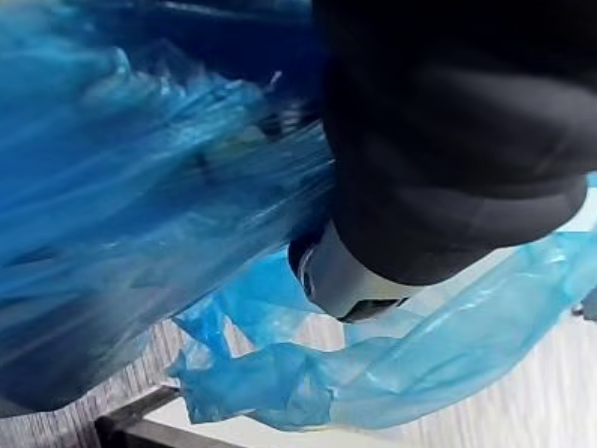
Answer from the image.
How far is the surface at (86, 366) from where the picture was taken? Roughly 15.7 centimetres.
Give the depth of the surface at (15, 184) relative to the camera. Roughly 9.1 centimetres.
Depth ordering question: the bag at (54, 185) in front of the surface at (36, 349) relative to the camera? Yes.
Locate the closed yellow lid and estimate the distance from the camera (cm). I can't spot any closed yellow lid.
